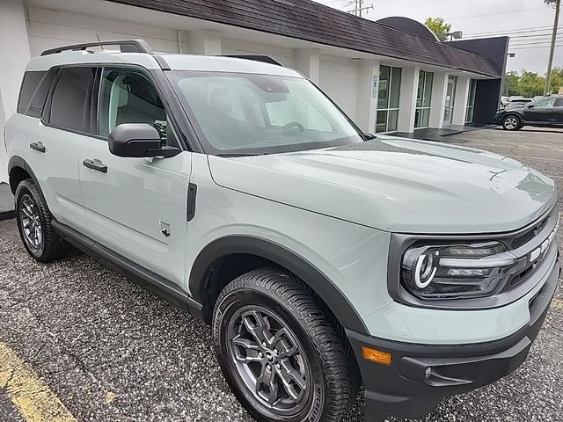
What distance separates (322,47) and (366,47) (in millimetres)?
1812

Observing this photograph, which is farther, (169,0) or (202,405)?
(169,0)

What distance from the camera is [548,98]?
21484mm

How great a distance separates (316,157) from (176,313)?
5.81ft

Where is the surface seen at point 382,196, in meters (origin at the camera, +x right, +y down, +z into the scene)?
(0.39, -0.06, 1.63)

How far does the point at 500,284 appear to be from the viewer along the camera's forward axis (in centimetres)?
164

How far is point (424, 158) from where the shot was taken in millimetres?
2338

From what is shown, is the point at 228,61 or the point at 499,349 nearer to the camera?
the point at 499,349

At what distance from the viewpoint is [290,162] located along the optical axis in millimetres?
2121

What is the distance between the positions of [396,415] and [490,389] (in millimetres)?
1077

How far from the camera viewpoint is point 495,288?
1631 millimetres

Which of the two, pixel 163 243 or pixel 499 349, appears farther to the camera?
pixel 163 243

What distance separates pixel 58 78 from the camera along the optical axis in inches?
138

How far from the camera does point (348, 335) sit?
168 cm

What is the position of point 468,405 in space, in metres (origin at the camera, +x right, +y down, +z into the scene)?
(1.03, 1.07, 2.30)

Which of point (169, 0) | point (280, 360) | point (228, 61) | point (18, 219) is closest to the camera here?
point (280, 360)

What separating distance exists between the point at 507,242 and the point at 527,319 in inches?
12.9

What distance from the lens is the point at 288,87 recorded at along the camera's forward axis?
3102 mm

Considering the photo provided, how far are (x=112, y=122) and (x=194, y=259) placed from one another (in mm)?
1321

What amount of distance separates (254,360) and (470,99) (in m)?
29.0

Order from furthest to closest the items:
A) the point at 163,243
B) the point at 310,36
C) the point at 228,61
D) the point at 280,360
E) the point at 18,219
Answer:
the point at 310,36, the point at 18,219, the point at 228,61, the point at 163,243, the point at 280,360

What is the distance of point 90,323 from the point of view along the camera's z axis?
3051mm

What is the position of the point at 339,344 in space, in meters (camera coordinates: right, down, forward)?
(0.25, 0.58, 1.81)
